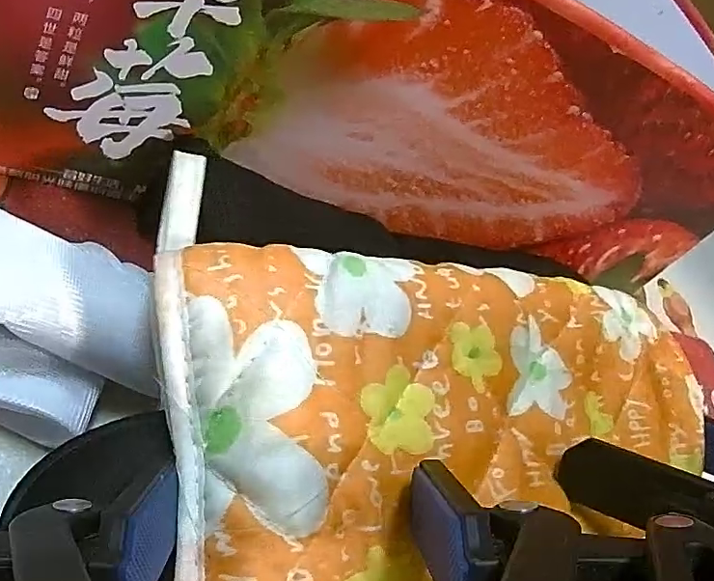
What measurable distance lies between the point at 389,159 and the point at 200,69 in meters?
0.066

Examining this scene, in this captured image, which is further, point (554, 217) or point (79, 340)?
point (554, 217)

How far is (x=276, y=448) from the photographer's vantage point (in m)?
0.141

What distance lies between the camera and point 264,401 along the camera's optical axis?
0.467 ft

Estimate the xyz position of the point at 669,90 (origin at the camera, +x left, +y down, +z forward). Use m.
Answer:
(-0.100, -0.063, 0.210)

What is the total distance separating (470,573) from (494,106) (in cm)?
14.5

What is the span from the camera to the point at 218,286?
14.5 cm

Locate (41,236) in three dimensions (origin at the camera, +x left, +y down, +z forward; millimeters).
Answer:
(79, -14, 170)

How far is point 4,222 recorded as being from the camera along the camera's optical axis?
6.47 inches

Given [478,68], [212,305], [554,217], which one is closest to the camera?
[212,305]

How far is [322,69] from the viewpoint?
0.618 ft

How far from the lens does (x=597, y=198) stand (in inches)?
9.92

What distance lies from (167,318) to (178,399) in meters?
0.016

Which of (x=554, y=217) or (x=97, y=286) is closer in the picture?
(x=97, y=286)

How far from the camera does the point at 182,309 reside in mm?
140

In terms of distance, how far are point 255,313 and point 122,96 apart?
8.1 cm

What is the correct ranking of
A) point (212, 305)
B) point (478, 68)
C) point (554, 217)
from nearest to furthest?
point (212, 305) < point (478, 68) < point (554, 217)

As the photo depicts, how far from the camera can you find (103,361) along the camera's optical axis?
170 mm

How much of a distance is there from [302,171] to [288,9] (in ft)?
0.197

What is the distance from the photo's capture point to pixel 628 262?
293 millimetres

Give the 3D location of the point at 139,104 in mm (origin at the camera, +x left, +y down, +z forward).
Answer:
(59, -51, 190)

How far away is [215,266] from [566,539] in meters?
0.088

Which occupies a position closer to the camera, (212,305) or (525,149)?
(212,305)
